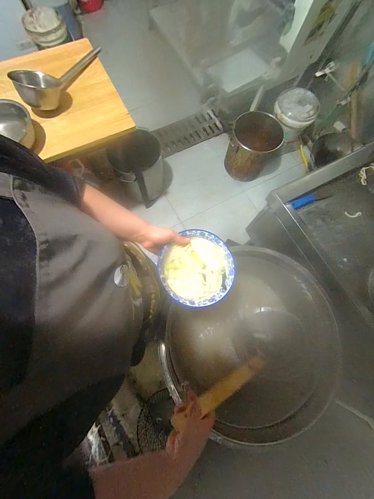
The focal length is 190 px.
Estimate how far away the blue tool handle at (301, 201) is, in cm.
76.4
